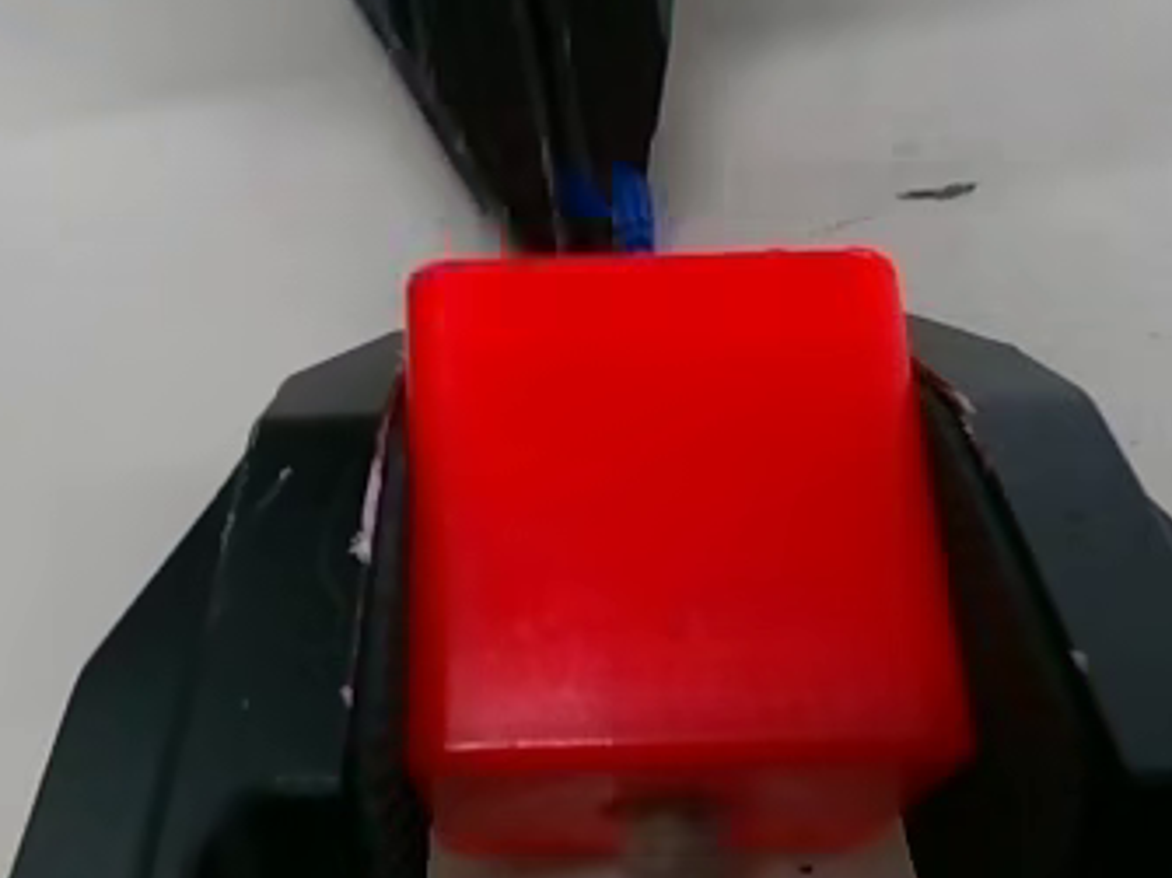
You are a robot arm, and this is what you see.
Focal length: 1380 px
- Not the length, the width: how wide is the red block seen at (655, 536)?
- A gripper closing on the red block seen at (655, 536) needs an opening of about 28 millimetres.
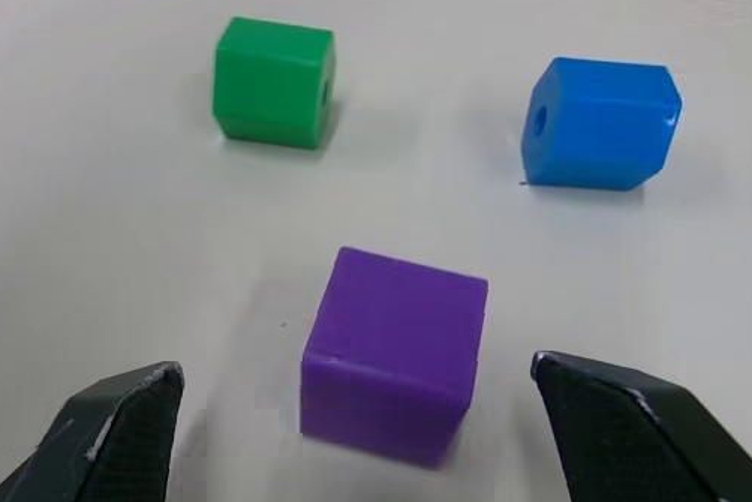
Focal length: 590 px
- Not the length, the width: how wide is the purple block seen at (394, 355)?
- A gripper closing on the purple block seen at (394, 355) needs an opening of about 28 millimetres.
